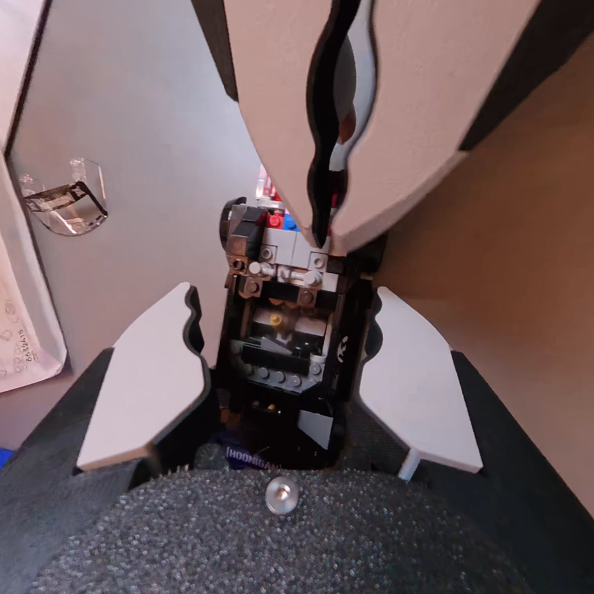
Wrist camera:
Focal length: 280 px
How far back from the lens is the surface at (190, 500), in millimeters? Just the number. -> 46
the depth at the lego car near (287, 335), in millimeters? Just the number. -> 133
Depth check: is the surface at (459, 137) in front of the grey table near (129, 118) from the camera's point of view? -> Yes.
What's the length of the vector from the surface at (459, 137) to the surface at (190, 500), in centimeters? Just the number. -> 9.1
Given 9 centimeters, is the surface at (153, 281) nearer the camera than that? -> No.
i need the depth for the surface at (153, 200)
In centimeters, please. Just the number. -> 17.0
